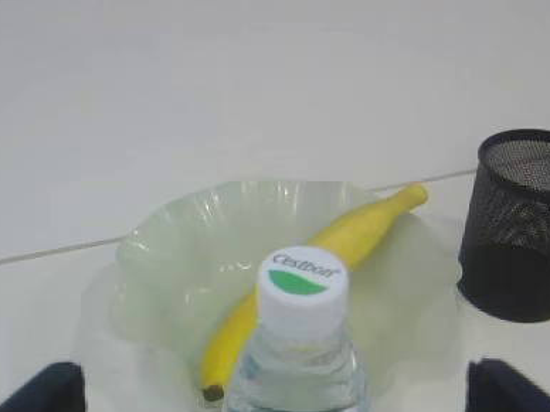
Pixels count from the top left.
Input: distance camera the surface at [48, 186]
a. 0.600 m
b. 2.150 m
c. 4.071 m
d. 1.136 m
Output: a
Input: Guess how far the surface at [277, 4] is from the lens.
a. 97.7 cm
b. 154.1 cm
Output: a
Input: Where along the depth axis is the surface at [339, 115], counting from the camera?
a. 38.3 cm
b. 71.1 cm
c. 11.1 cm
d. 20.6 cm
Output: b
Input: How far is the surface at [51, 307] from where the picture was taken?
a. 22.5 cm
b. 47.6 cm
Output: b
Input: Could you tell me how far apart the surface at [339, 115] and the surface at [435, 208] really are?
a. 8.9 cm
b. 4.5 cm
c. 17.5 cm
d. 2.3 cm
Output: c
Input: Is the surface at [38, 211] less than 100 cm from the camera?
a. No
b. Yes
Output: b
